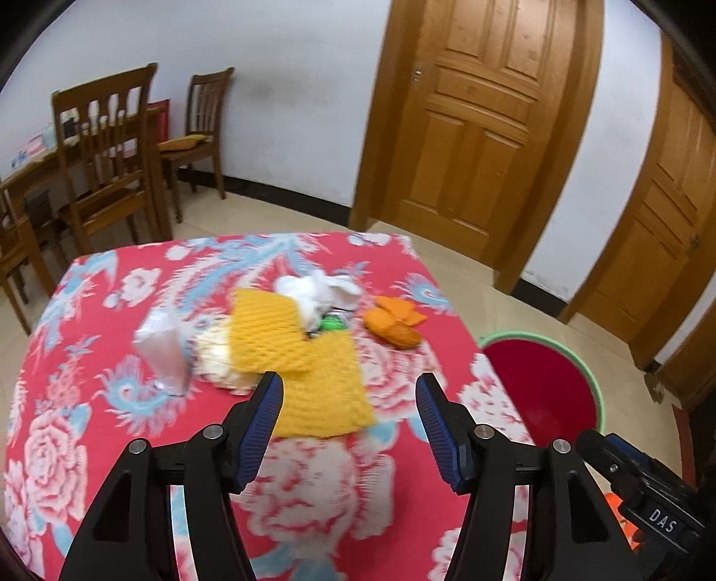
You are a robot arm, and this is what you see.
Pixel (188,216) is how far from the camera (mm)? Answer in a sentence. In camera coordinates, pixel (188,216) has a depth of 1461 millimetres.
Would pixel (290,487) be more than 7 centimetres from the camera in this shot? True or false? True.
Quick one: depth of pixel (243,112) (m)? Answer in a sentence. The range from the camera to pixel (243,112) is 1.308 metres.
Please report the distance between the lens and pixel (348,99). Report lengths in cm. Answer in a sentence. The camera is separated from pixel (348,99) by 108.6 centimetres.
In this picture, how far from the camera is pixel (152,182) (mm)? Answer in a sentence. Relative to the camera, pixel (152,182) sits at a depth of 954 millimetres.
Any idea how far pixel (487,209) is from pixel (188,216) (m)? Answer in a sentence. Measured point to point, pixel (487,209) and pixel (188,216) are 1.785 metres apart.
